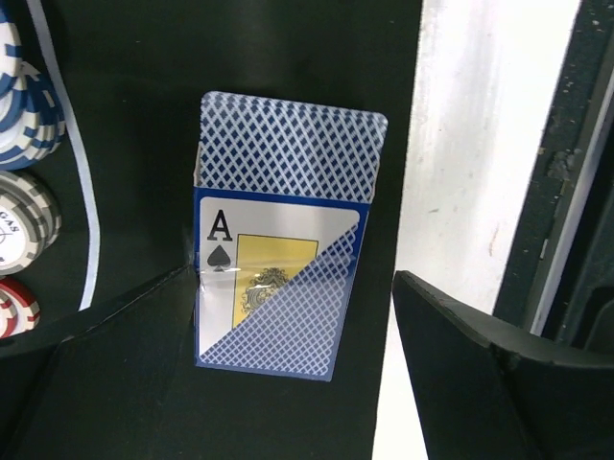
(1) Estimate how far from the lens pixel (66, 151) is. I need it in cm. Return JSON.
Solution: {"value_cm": 14.5}
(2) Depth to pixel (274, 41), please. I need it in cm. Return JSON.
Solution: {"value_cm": 13.2}
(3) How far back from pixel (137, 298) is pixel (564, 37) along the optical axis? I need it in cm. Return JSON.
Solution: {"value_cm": 3.2}
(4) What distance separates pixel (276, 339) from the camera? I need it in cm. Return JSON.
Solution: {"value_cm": 16.9}
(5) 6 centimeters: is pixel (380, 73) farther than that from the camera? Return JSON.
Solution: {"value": true}
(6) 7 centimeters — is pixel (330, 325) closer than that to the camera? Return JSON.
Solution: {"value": false}
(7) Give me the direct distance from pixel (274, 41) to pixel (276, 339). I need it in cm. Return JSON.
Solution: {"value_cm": 12.1}
